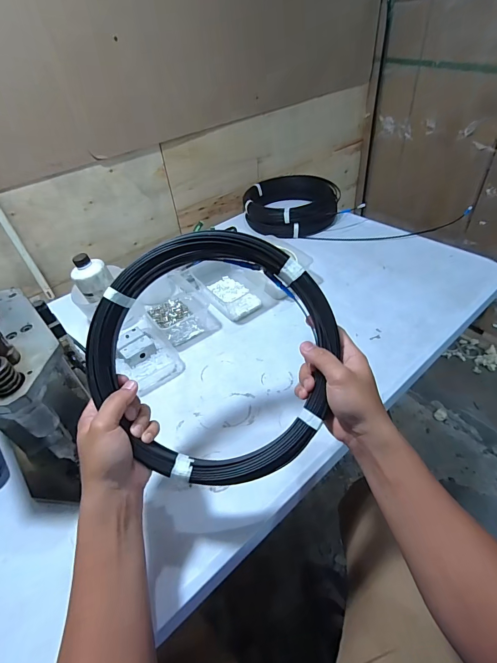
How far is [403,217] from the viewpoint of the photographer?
1541mm

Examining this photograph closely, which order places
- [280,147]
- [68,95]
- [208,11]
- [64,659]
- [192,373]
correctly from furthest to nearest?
[280,147], [208,11], [68,95], [192,373], [64,659]

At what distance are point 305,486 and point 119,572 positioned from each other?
0.266 m

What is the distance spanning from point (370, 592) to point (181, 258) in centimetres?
55.7

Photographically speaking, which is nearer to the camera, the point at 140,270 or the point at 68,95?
the point at 140,270

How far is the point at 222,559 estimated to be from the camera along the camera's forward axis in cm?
43.1

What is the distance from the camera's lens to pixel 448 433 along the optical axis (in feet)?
4.122

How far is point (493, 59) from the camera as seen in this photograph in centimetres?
104.5

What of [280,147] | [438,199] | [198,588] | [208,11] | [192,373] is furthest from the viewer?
[438,199]

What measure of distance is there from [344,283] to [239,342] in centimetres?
30.0

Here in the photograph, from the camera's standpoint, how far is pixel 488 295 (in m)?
0.729

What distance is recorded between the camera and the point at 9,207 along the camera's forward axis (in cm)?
81.1

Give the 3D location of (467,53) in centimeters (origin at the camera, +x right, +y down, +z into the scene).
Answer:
(69.7, -88.4, 108.4)

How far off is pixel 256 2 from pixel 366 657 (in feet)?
4.652

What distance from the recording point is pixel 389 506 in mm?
359

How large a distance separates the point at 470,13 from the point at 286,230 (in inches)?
34.98

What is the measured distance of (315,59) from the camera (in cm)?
114.0

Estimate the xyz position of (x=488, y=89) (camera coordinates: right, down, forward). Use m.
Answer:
(0.767, -0.773, 1.090)

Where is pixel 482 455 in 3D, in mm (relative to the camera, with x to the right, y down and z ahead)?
(821, 433, 1194)

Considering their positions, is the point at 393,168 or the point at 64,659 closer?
the point at 64,659

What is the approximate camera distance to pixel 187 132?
3.310 ft

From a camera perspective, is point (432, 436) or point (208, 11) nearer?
point (208, 11)

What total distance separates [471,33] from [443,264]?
827 millimetres
